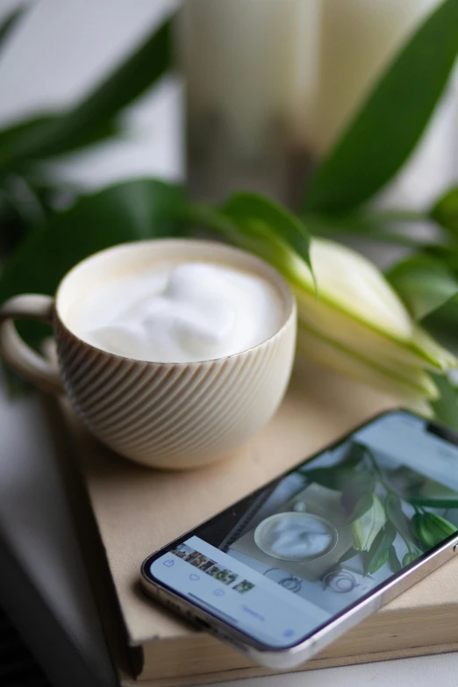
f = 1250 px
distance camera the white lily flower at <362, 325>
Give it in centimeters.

51.8

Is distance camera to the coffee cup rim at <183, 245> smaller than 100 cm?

Yep.

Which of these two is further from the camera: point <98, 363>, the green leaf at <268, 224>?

green leaf at <268, 224>

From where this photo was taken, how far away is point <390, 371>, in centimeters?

52.5

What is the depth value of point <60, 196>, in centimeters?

71.1

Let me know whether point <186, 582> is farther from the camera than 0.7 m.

Nope.

